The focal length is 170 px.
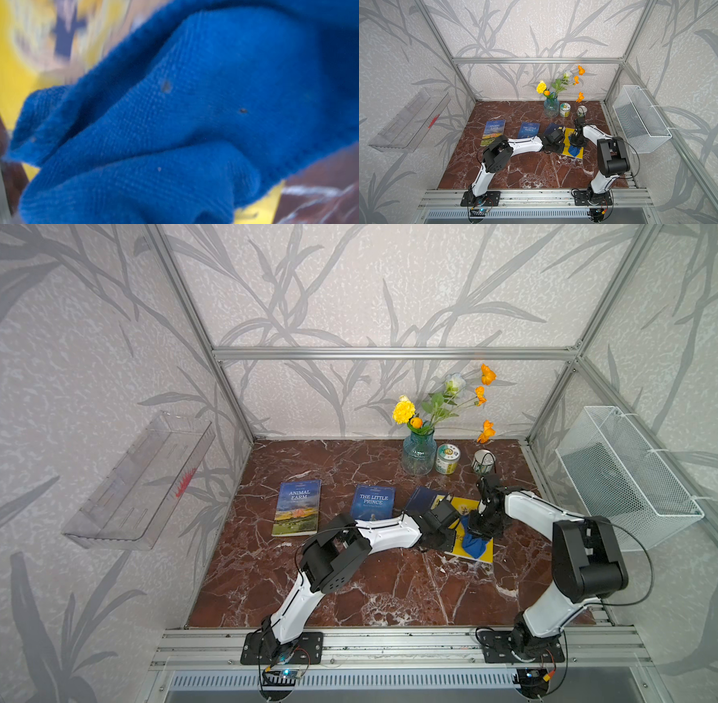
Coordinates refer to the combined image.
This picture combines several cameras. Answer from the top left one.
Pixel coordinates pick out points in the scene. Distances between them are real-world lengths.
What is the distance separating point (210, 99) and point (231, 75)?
0.45 inches

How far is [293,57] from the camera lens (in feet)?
0.22

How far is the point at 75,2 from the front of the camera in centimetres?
6.6

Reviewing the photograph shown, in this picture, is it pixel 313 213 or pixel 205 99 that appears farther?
pixel 313 213

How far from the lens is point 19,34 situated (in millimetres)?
71

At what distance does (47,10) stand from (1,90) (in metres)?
0.05

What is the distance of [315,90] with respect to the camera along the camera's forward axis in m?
0.07

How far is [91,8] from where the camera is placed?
67 millimetres

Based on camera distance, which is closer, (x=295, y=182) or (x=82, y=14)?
(x=82, y=14)

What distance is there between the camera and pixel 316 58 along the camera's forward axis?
6.7 centimetres

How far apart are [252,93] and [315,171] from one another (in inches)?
2.57

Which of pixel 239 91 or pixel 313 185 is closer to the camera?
pixel 239 91

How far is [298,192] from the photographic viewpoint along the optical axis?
0.10 metres

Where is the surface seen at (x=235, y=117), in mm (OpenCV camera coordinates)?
(23, 2, 72)

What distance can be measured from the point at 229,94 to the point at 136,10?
5.0cm

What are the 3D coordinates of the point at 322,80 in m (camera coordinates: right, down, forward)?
(0.053, -0.011, 0.069)

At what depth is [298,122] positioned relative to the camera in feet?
0.24
